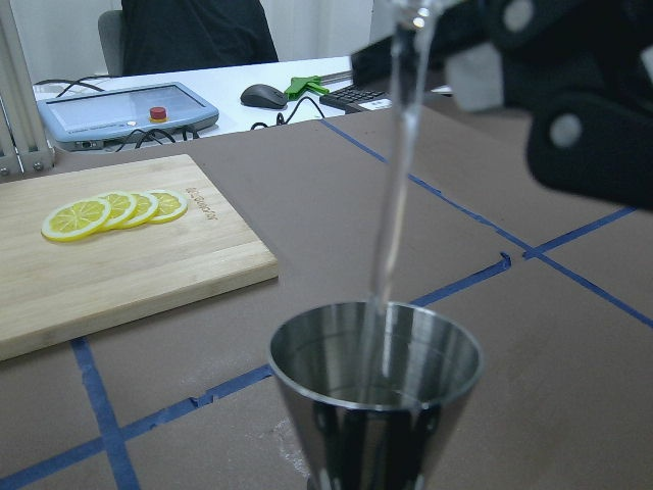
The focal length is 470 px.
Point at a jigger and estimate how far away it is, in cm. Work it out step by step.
Location: (382, 443)
Edges: (283, 396), (467, 396)
Apparent span = 467 - 283 = 184 px
Actual span ~ 5.2 cm
Depth = focal length * actual span / apparent span = 470 * 5.2 / 184 = 13.3 cm
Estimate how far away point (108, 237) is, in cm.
40.6
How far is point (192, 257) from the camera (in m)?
0.392
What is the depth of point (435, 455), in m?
0.142
